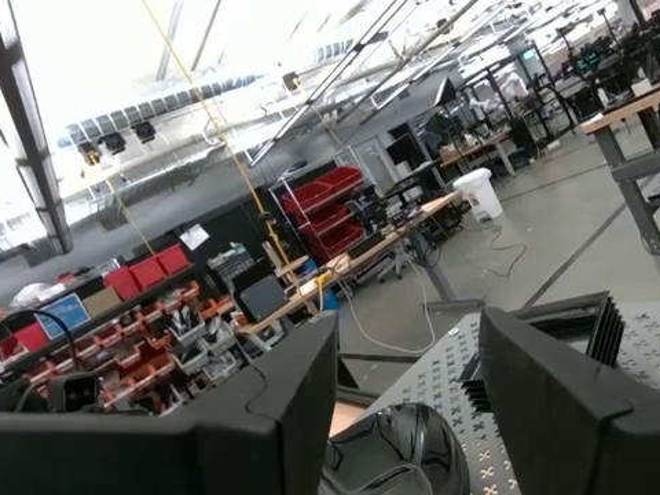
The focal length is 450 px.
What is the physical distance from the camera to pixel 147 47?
3.537m

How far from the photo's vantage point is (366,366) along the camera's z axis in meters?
3.174

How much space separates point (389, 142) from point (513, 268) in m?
2.758

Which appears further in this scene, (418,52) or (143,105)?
(418,52)

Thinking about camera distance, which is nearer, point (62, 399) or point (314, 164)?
point (62, 399)

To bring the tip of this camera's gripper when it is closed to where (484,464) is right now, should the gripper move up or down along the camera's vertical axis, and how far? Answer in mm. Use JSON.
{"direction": "down", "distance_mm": 77}

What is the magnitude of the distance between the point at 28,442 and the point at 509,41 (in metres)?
6.706

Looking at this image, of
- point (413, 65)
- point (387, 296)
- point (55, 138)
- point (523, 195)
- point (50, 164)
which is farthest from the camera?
point (413, 65)

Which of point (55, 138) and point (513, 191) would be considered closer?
point (55, 138)

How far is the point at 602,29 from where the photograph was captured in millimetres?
5150

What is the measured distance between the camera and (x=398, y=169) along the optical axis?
216.80 inches

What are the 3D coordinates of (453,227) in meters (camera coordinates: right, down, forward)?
(1.511, -0.243, 5.344)

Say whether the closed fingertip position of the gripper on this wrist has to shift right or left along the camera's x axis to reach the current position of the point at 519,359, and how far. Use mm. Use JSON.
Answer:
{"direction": "right", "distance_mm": 17}

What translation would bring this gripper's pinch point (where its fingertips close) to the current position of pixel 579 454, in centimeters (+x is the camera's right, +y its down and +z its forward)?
(1.8, 1.1, -4.6)

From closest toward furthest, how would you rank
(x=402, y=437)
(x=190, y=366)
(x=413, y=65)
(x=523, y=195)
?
(x=402, y=437) → (x=190, y=366) → (x=523, y=195) → (x=413, y=65)

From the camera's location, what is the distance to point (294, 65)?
4.592 meters

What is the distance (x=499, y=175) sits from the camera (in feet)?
20.406

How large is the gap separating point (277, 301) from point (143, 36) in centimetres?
236.5

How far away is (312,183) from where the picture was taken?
522.8 cm

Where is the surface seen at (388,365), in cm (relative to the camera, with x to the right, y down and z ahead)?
(40.0, 79.3, 297.9)

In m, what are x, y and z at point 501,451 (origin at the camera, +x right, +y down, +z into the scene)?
(0.076, 0.090, 0.190)

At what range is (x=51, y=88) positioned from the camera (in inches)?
129.72

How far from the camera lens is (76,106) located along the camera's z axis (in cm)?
349.0

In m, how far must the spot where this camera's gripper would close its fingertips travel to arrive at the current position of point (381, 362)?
3.076

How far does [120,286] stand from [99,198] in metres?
2.700

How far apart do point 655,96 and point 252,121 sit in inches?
151.95

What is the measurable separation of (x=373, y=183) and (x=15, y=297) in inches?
145.06
